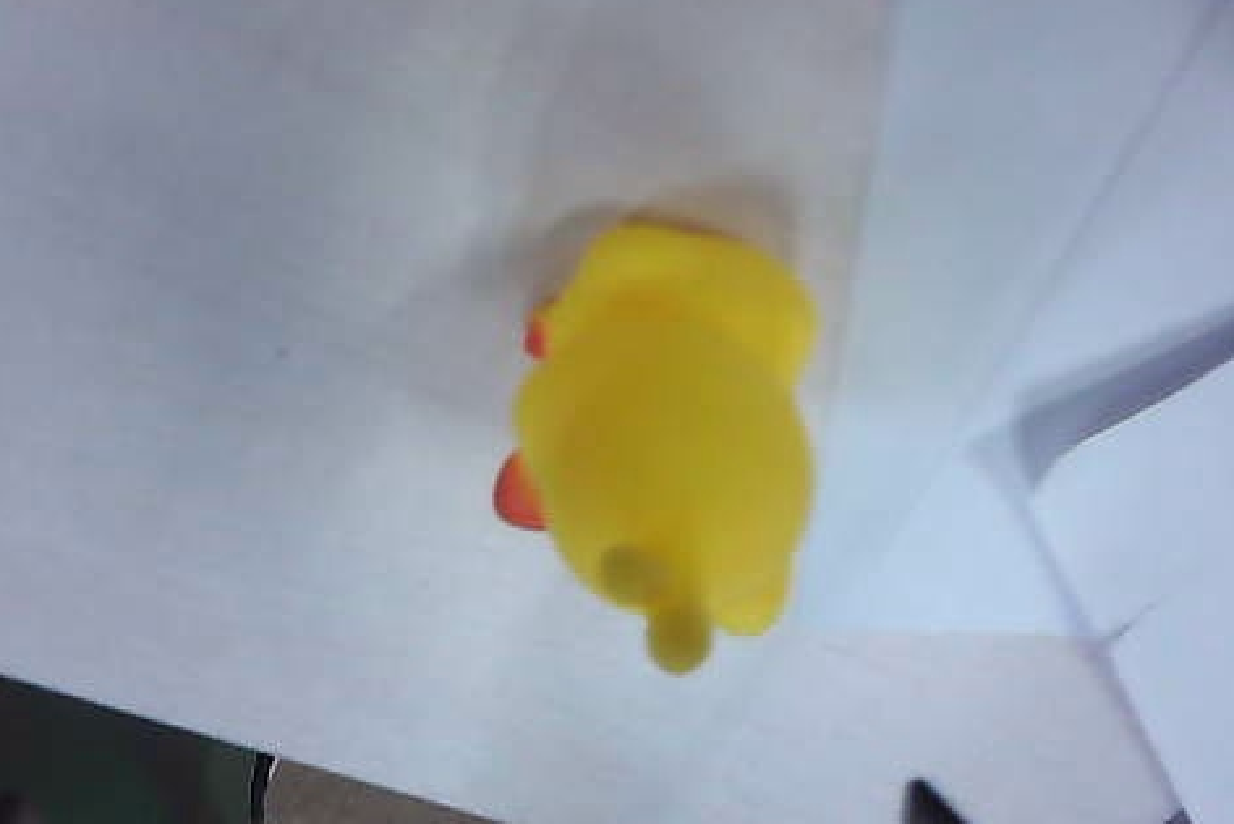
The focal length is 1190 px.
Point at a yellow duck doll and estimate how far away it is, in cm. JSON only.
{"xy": [665, 466], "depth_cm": 13.2}
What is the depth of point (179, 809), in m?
0.426
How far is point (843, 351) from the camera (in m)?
0.180
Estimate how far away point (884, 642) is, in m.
0.211
